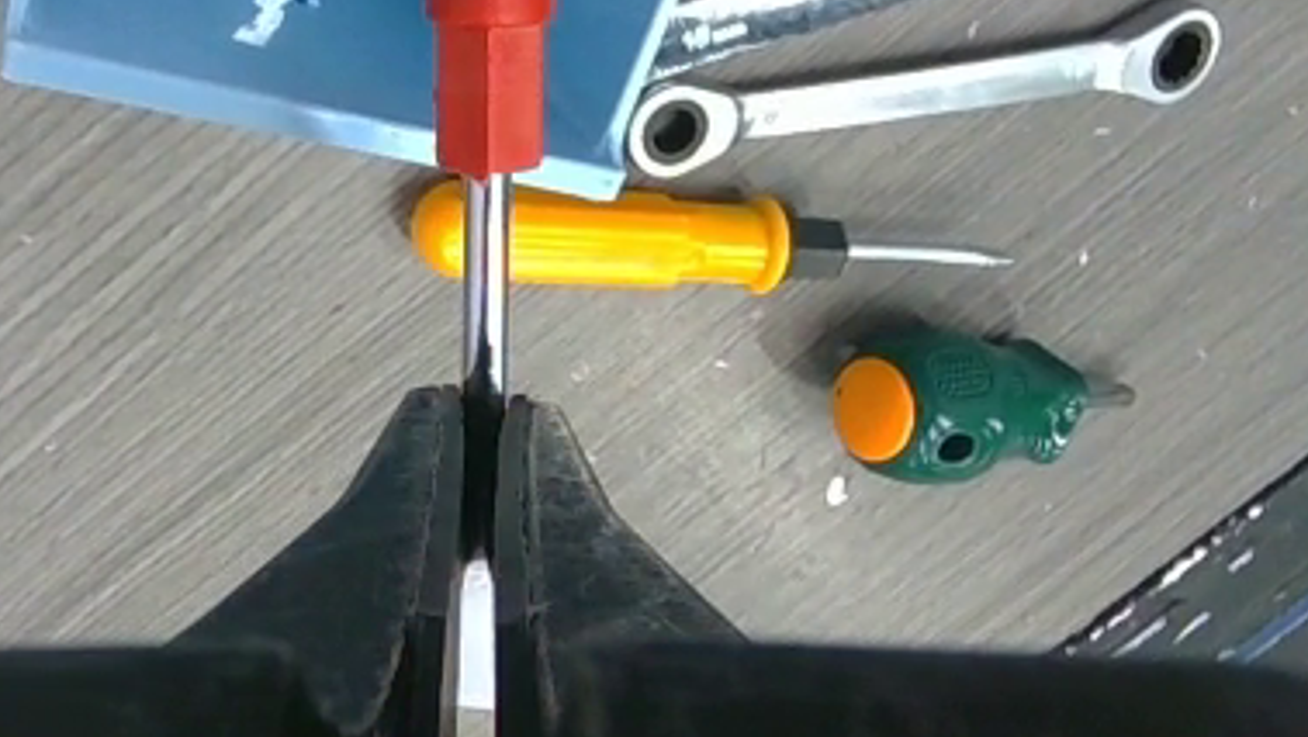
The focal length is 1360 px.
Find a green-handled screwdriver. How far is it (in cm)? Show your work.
Location: (929, 403)
Opposite edges: (982, 340), (982, 472)
Apparent size = 472 - 340 = 132 px
Physical size ≈ 2.8 cm
Distance = focal length × physical size / apparent size = 1360 × 2.8 / 132 = 28.8 cm
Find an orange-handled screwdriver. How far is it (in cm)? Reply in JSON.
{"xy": [645, 240], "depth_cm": 25.0}
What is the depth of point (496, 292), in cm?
13.6
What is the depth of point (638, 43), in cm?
16.6
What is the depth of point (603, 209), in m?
0.25
